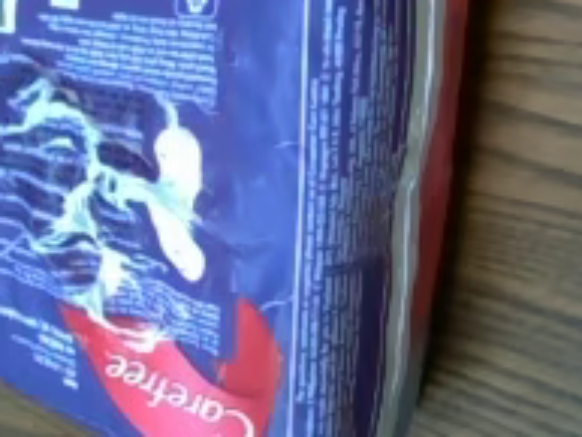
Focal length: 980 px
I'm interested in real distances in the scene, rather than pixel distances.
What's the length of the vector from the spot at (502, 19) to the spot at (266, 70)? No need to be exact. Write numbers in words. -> Six centimetres.
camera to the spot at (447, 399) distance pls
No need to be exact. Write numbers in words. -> Twenty-three centimetres.
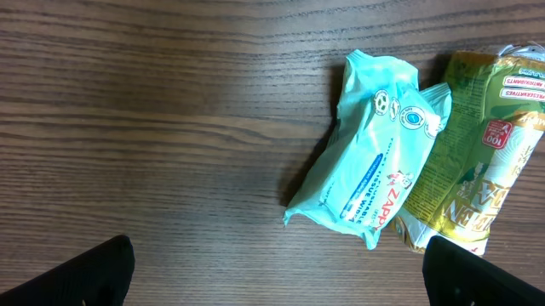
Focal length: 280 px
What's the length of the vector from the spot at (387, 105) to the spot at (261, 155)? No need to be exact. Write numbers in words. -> Nine centimetres.
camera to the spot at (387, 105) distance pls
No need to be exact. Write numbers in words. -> Sixteen centimetres.
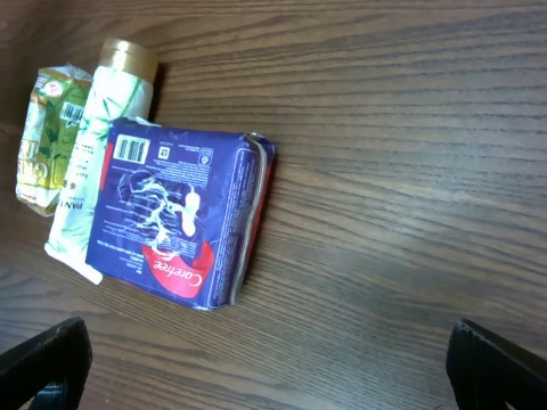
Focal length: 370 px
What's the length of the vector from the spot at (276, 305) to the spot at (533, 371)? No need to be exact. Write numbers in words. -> Twenty-three centimetres.
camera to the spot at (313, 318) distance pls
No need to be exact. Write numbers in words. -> Twenty-seven centimetres.
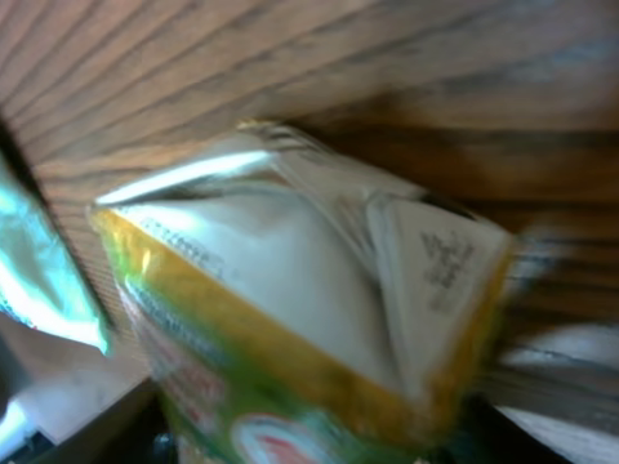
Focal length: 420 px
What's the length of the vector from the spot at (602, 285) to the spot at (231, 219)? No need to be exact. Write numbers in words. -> Six centimetres.
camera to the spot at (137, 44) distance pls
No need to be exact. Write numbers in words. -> Ten centimetres.
